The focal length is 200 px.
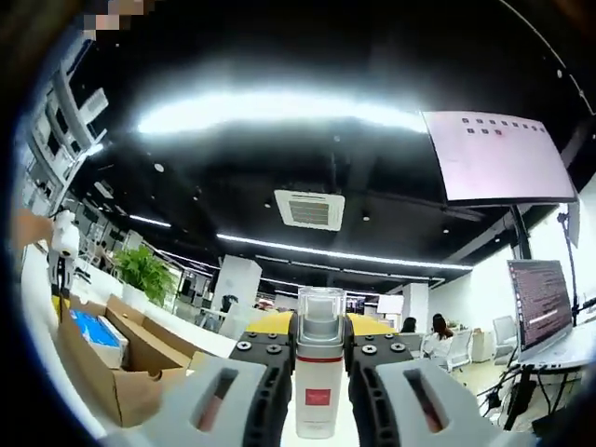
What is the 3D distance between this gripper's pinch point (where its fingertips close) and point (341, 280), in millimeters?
5644

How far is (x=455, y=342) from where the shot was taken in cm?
182.0

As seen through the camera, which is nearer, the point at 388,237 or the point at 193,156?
the point at 193,156

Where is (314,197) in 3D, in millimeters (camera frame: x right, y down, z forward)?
(20, -391, 2608)

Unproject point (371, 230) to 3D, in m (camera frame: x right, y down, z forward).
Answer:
(1.046, 0.060, 3.423)

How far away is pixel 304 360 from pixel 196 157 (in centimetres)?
308.5

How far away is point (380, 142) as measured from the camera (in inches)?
77.50

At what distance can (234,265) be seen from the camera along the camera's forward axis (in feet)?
17.531

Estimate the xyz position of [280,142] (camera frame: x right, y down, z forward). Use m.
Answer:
(-0.377, -1.001, 2.134)

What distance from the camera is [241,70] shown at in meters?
1.387

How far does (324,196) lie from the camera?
255.8 centimetres

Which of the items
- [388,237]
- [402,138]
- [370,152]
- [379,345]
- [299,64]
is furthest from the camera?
[388,237]

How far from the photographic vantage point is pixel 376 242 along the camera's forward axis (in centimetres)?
373.3

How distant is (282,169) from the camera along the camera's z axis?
2490 millimetres

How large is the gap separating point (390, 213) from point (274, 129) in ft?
6.954

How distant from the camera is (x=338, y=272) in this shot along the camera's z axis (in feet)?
17.106

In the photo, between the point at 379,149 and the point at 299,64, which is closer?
the point at 299,64

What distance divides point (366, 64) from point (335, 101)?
1.657 feet

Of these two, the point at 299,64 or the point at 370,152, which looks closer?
the point at 299,64

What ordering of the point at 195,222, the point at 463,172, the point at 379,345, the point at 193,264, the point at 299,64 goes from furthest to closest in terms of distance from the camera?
the point at 193,264 > the point at 195,222 > the point at 299,64 > the point at 463,172 > the point at 379,345

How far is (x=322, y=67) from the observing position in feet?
4.430

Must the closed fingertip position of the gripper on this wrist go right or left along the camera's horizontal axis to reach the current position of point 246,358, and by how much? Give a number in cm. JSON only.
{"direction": "left", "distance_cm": 3.7}

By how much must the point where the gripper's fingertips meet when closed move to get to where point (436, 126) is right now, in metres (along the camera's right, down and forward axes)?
(0.387, -0.382, 0.352)

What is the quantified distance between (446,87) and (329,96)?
123.7cm

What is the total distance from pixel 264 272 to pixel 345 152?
4.525 metres

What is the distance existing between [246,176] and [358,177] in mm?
1585

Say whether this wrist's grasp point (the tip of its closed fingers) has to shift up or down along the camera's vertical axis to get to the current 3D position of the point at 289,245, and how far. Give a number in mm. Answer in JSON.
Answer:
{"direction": "down", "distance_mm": 343}
